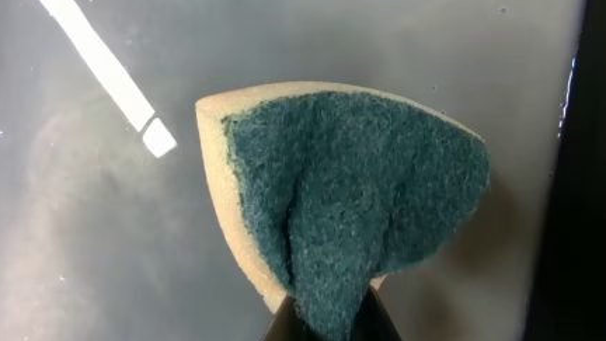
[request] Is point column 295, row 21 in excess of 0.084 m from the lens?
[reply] yes
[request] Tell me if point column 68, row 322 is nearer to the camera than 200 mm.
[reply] yes
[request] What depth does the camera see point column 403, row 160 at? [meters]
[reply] 0.083 m
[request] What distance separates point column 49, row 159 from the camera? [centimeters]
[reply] 12.6 cm
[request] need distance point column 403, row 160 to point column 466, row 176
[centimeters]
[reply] 1.3 cm
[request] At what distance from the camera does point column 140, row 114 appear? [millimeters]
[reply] 125 mm
